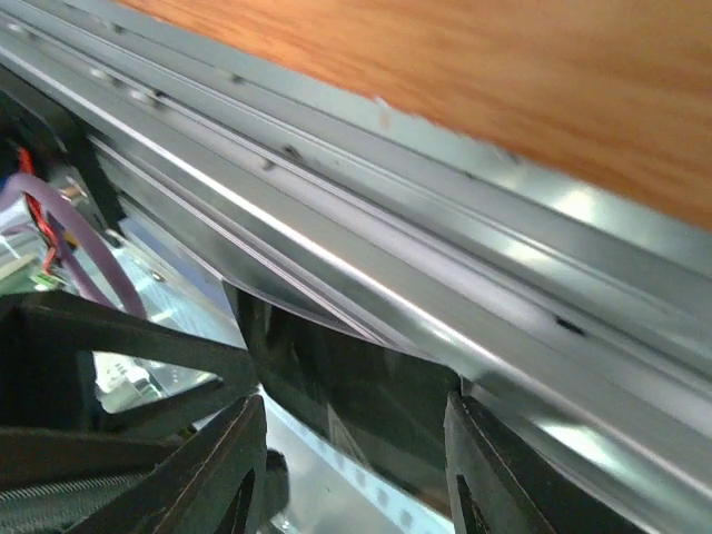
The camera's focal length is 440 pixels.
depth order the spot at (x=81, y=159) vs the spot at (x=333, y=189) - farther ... the spot at (x=81, y=159)
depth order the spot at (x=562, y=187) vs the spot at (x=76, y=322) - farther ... the spot at (x=76, y=322)
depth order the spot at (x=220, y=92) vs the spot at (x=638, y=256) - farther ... the spot at (x=220, y=92)
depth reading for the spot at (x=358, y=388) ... 121 mm
